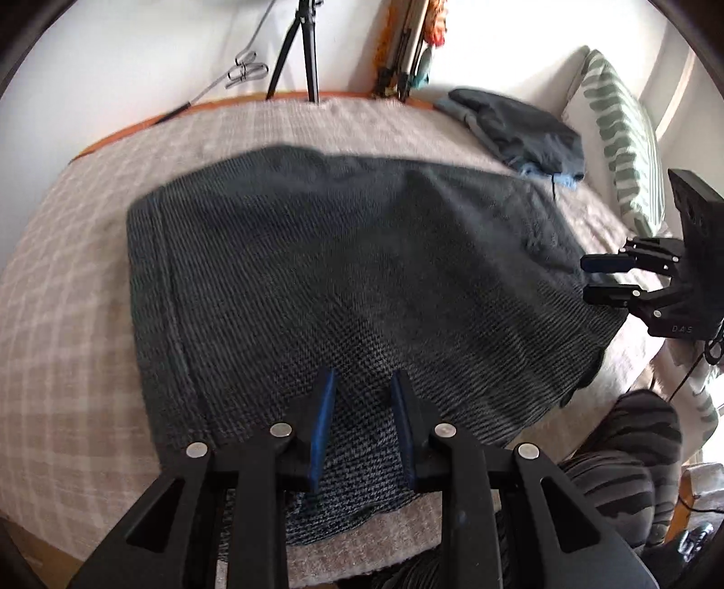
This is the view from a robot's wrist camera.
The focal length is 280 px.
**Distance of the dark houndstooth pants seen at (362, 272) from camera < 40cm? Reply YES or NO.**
YES

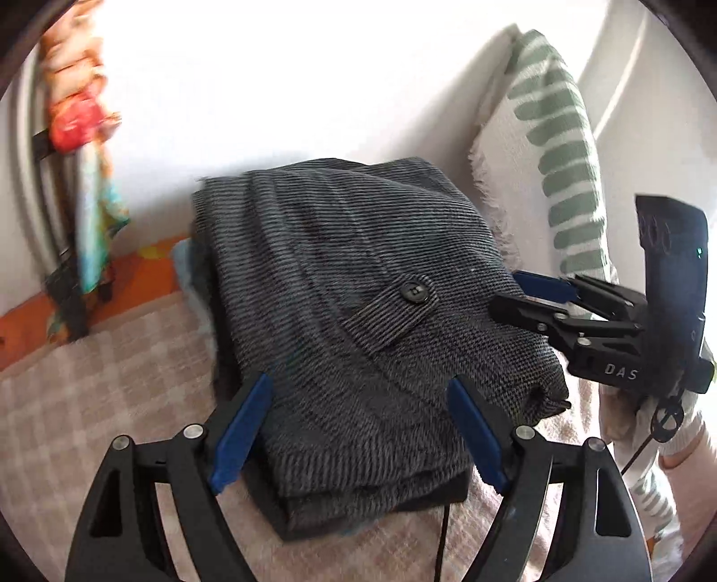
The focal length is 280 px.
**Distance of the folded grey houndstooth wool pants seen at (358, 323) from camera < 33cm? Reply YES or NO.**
YES

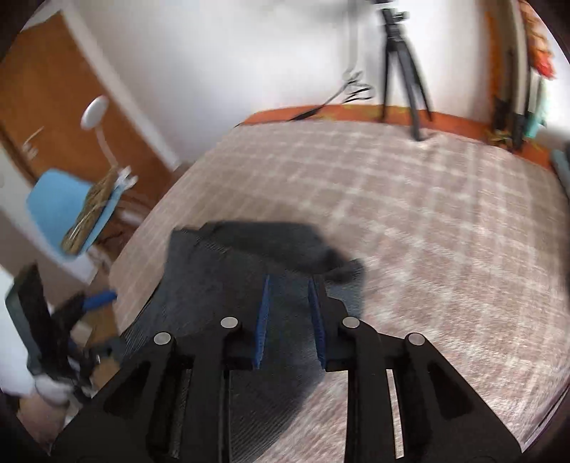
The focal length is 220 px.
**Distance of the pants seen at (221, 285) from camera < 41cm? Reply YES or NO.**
YES

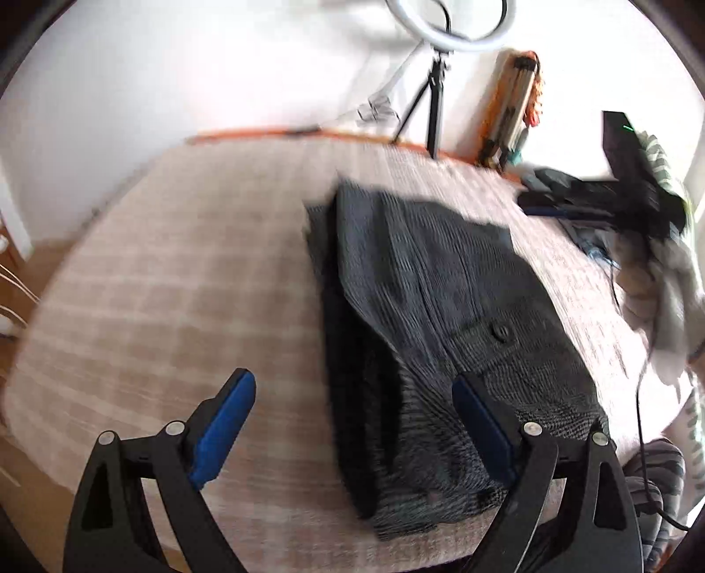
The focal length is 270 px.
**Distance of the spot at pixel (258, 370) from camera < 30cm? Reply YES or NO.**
YES

